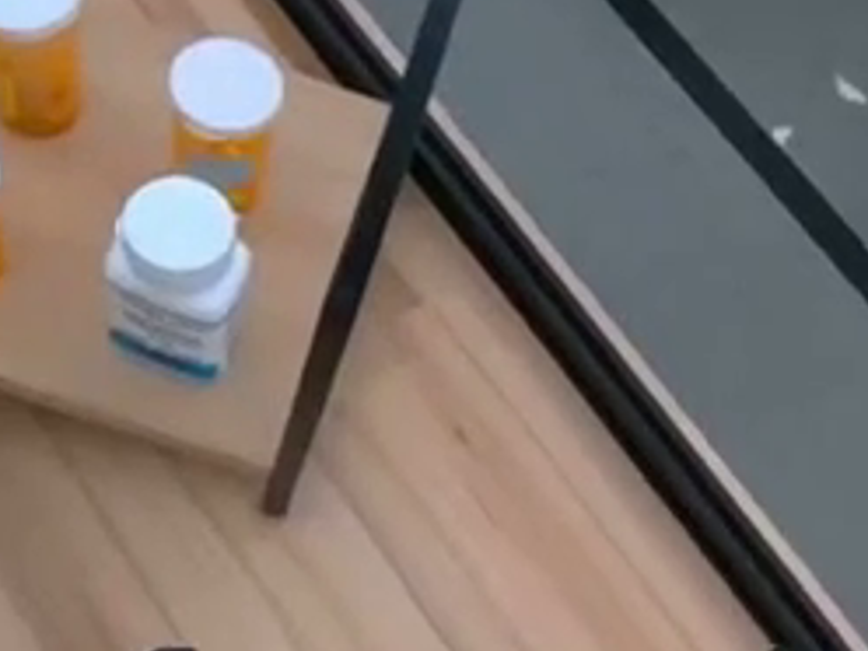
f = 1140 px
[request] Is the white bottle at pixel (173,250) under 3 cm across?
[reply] No
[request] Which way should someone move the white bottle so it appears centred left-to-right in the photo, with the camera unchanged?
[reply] Right
